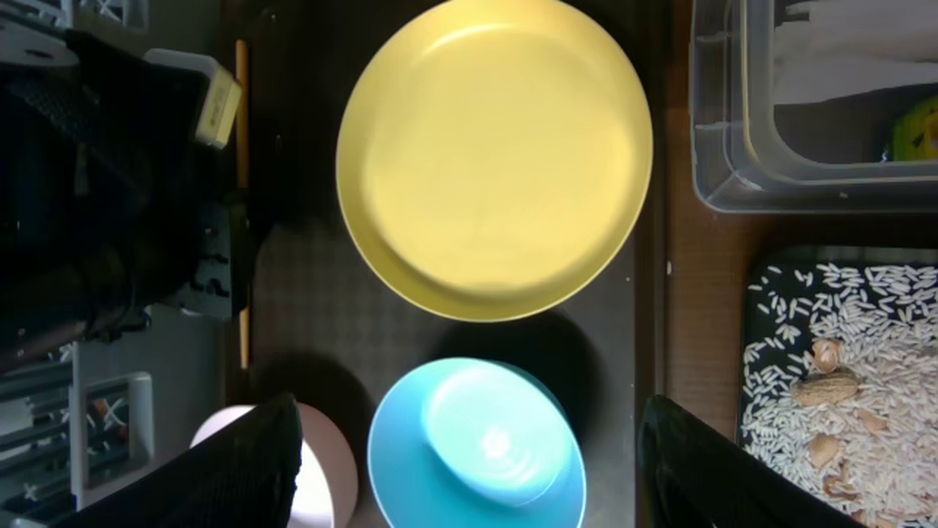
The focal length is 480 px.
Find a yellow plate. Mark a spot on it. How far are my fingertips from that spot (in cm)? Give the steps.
Where the fingertips would meet: at (463, 436), depth ≈ 9.5 cm
Yellow plate: at (493, 169), depth ≈ 28.1 cm
Ahead = object depth - fingertip depth = 28.1 - 9.5 = 18.6 cm
Right of the fingertips ≈ 1.7 cm
Down from the fingertips ≈ -8.9 cm
Straight-line distance = sqrt(ahead^2 + right^2 + down^2) = sqrt(18.6^2 + 1.7^2 + (-8.9)^2) = 20.7 cm
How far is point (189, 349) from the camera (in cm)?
33.7
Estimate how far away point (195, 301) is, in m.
0.253
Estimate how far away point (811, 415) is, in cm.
23.2
